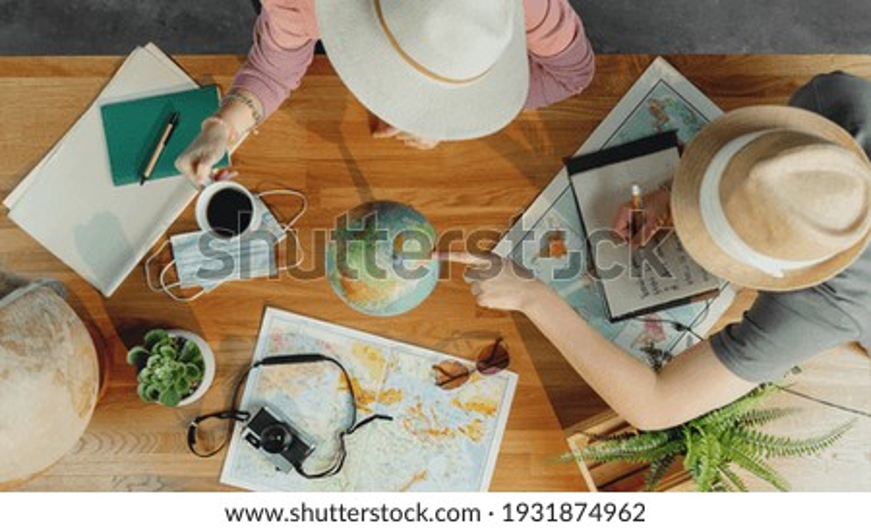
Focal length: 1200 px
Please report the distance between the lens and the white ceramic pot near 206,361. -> around 202.4 cm
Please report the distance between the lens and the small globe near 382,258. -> around 190.3 cm
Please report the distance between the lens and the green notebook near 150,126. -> around 206.8 cm
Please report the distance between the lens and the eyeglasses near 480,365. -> around 207.6 cm
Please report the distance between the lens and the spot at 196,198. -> around 206.5 cm
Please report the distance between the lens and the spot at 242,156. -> around 208.1 cm
